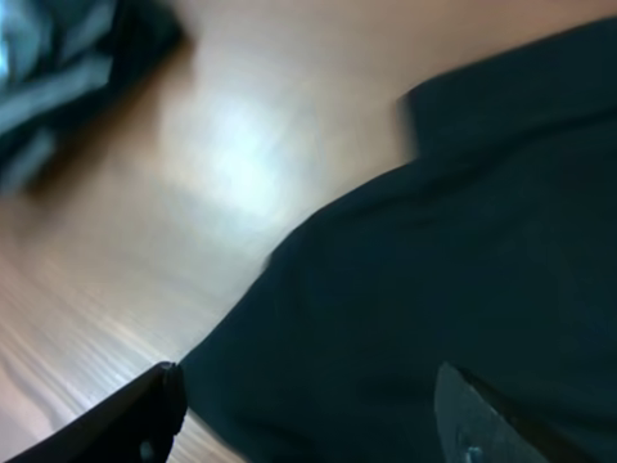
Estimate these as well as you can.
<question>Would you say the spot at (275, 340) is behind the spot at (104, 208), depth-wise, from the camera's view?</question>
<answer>nope</answer>
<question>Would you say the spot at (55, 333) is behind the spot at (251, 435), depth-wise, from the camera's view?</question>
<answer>yep</answer>
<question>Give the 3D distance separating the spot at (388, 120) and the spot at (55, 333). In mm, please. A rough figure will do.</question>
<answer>356 millimetres</answer>
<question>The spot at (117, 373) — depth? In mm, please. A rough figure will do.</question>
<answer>Estimated at 362 millimetres.</answer>
